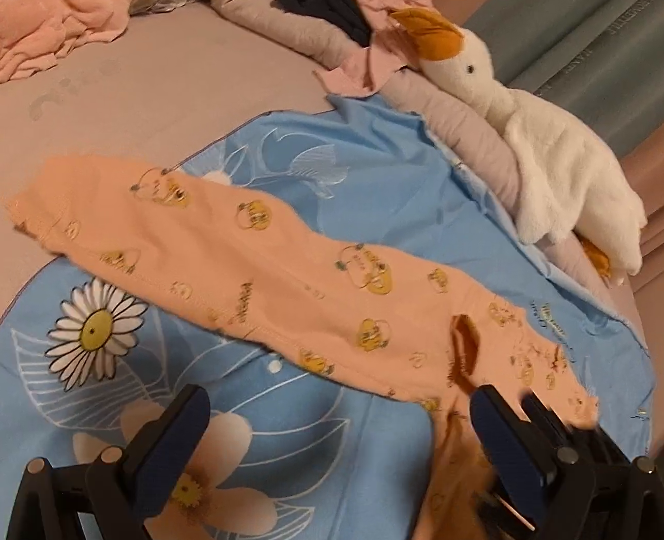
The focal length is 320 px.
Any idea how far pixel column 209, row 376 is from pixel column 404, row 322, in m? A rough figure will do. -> 0.15
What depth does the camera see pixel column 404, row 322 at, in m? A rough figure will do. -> 0.23
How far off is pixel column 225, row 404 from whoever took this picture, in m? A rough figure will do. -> 0.15
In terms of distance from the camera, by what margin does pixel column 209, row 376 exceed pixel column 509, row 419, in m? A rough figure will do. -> 0.08
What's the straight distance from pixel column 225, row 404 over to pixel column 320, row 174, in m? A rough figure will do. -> 0.20
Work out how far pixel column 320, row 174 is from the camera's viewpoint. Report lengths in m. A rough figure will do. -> 0.27
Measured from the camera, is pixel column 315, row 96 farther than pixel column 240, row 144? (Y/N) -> Y
